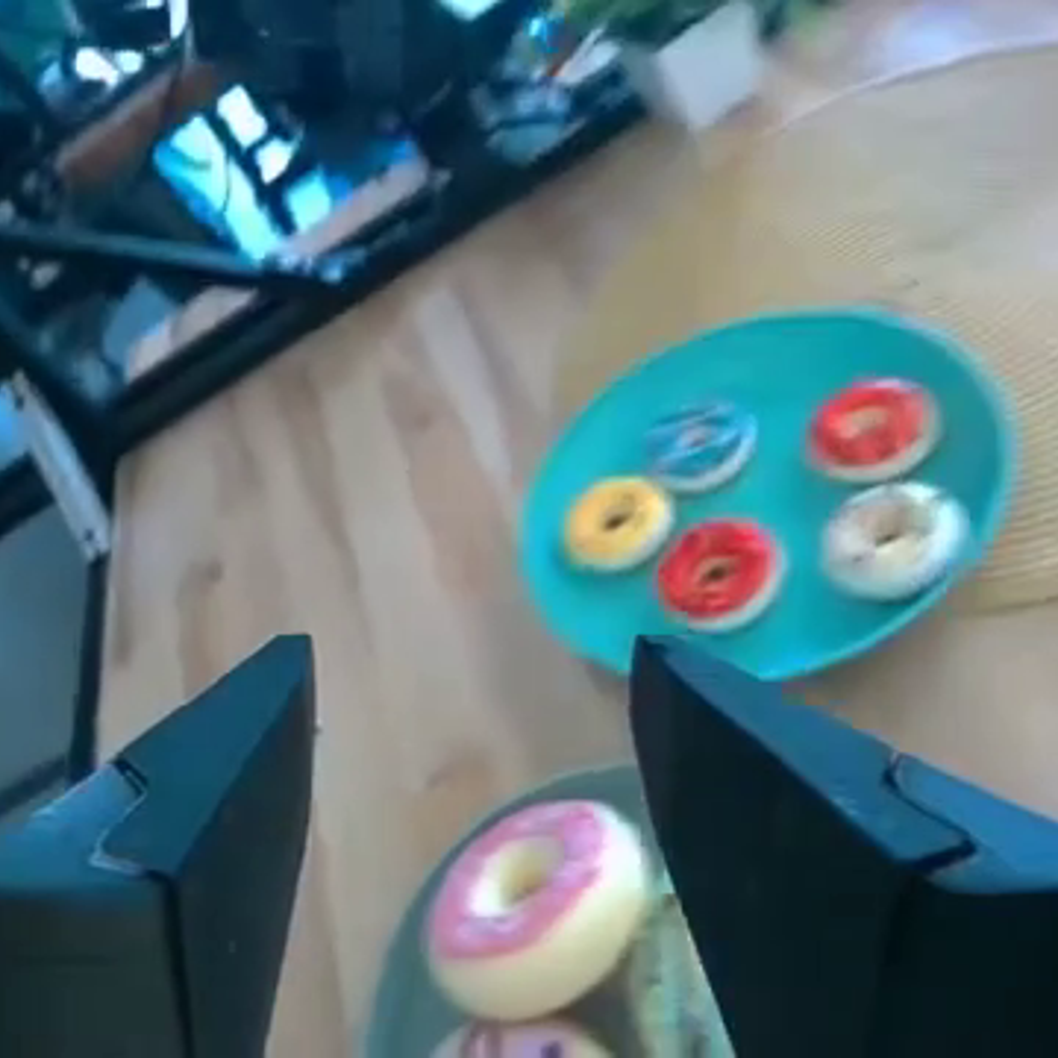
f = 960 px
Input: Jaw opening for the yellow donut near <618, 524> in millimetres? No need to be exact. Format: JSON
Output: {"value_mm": 47}
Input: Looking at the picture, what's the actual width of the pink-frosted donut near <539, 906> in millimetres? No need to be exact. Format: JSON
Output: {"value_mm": 80}
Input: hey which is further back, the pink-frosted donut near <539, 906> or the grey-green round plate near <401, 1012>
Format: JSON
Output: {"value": "grey-green round plate"}
